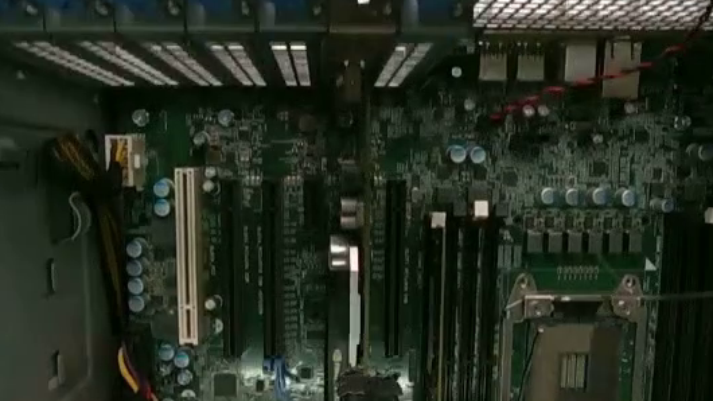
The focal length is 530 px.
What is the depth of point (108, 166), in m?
0.23
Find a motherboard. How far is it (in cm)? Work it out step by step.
Position in the image: (429, 242)
Opposite edges: (128, 256), (663, 249)
Apparent size = √((663 - 128)² + (256 - 249)²) = 535 px
True size ≈ 27.3 cm
Distance from the camera = focal length · true size / apparent size = 530 · 27.3 / 535 = 27.0 cm
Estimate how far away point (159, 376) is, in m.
0.27
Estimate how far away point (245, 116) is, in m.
0.26
